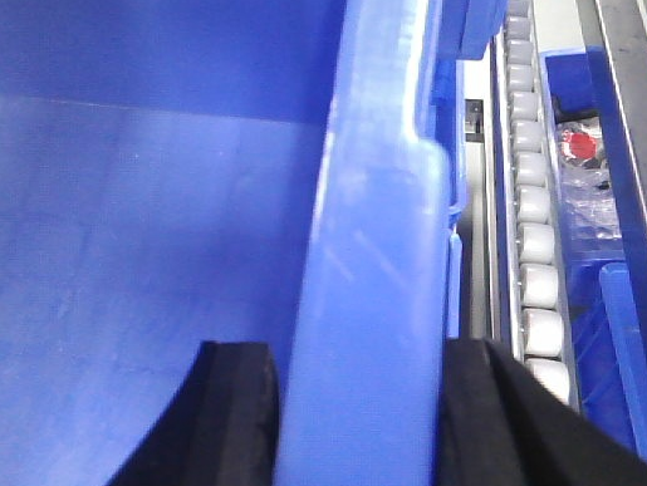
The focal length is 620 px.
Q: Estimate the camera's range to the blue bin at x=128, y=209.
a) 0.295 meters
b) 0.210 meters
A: a
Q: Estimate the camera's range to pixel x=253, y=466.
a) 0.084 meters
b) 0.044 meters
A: a
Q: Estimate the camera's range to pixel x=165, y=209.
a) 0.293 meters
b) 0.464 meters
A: a
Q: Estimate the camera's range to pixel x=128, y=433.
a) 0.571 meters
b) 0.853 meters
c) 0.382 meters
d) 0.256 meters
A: d
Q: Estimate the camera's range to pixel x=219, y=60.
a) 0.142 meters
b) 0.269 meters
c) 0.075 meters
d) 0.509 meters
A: b
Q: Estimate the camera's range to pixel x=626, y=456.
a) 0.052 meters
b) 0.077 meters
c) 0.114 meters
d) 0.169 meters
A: b
